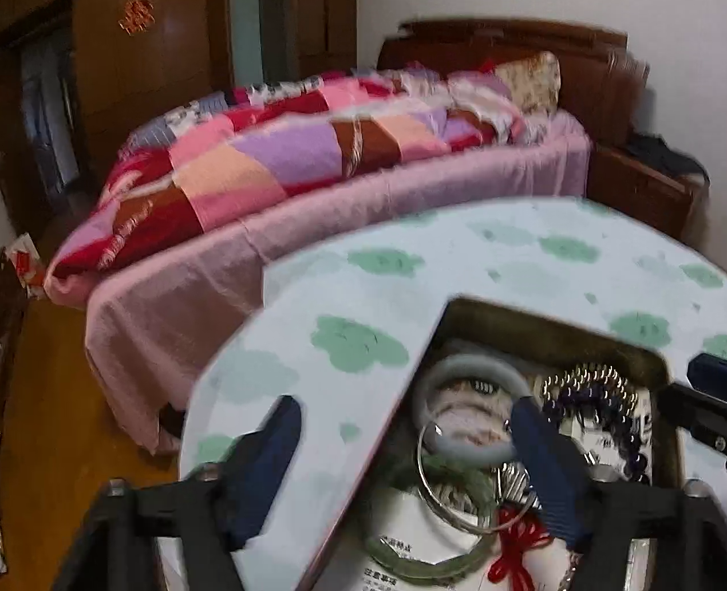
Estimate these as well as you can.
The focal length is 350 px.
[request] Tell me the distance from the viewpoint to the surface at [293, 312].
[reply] 10.2 in.
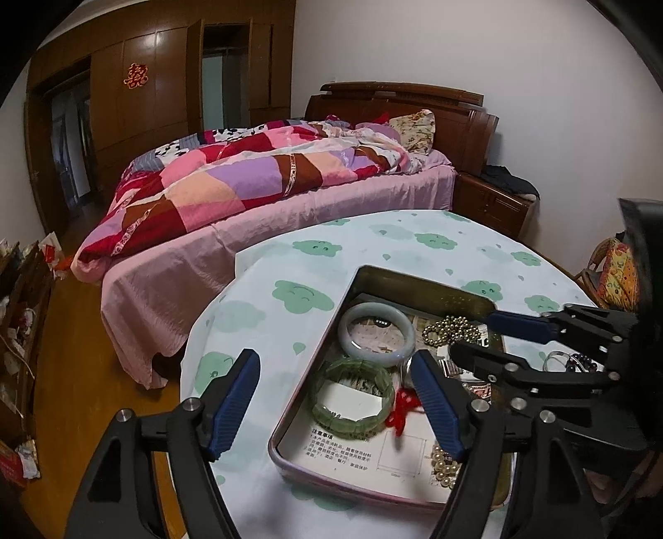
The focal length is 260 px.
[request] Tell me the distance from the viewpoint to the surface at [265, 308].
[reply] 9.9 in.
